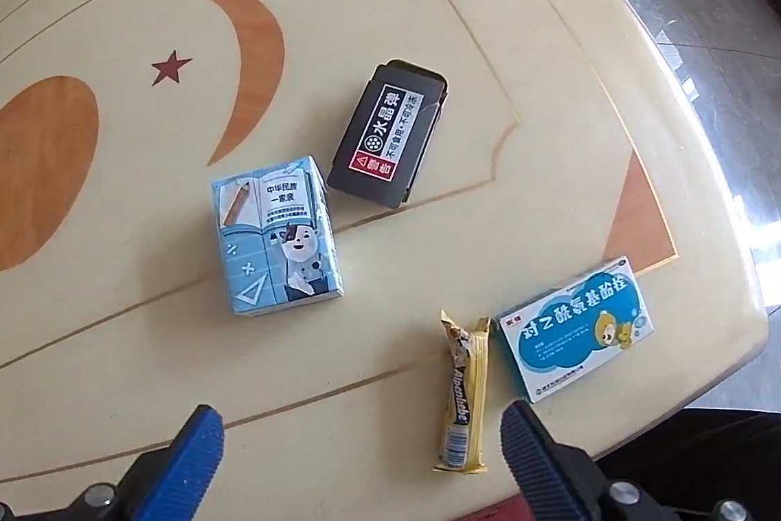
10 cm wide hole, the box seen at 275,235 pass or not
yes

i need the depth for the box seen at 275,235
Around 23.7 cm.

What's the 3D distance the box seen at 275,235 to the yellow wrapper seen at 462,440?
Close to 16.6 cm.

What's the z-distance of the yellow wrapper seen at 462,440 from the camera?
It's roughly 24.5 cm from the lens.

